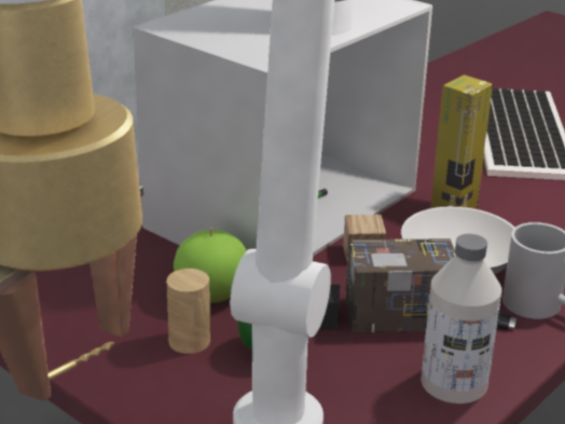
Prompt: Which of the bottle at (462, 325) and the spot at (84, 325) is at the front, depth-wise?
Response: The bottle at (462, 325)

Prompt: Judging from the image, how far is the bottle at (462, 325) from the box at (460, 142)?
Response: 35.4 centimetres

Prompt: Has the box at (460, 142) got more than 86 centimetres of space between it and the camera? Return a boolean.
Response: True

